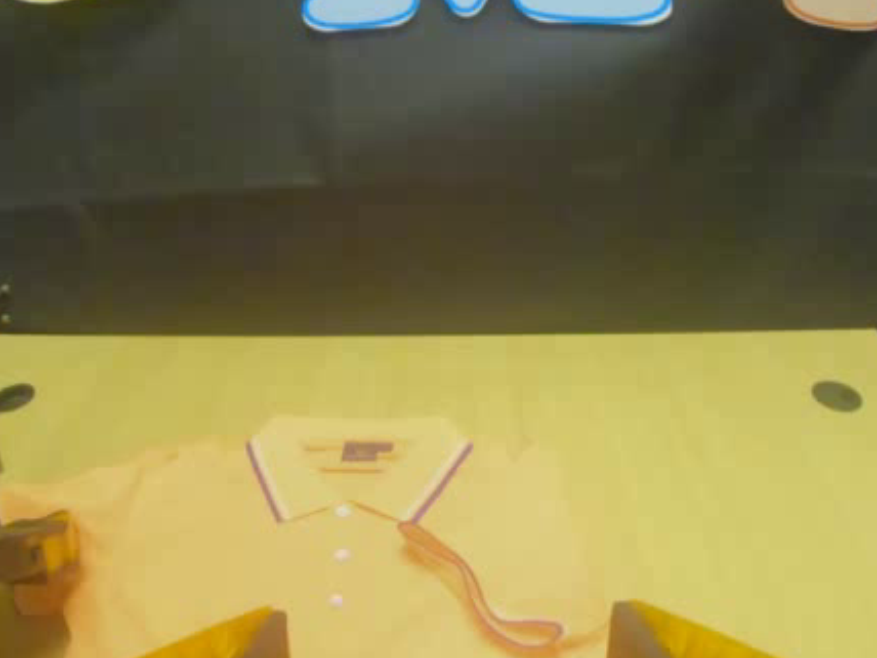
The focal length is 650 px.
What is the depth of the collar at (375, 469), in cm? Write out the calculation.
Real size ≈ 15.5 cm
Endpoints: (253, 469), (457, 469)
Apparent size = 457 − 253 = 204 px
Depth = focal length × real size / apparent size = 650 × 15.5 / 204 = 49.4 cm
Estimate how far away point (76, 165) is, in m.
0.605
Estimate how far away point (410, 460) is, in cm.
49.0
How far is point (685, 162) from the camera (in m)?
0.600
